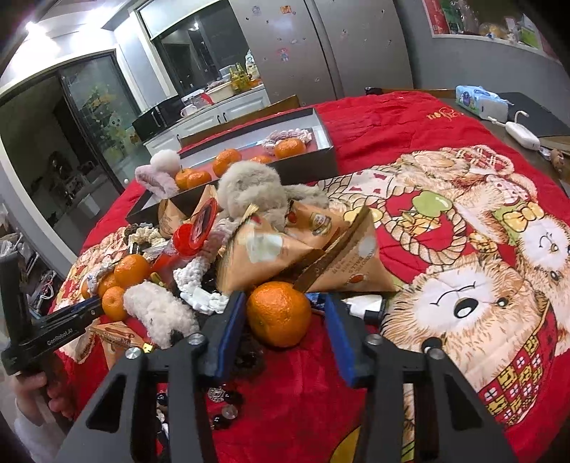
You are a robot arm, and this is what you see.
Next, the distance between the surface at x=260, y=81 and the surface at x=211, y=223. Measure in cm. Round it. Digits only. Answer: 182
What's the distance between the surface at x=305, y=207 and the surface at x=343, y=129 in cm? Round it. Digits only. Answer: 26
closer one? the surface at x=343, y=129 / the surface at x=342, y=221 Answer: surface at x=342, y=221
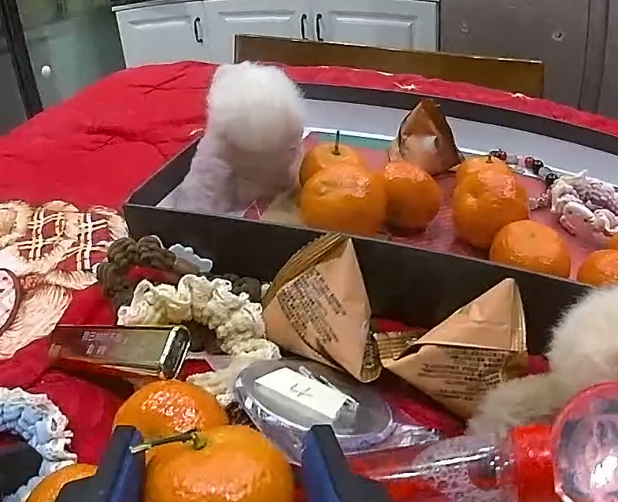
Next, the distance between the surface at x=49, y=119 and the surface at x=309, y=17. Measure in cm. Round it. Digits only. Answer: 138
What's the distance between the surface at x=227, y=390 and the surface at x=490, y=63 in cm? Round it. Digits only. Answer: 67
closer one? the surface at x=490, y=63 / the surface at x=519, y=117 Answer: surface at x=519, y=117
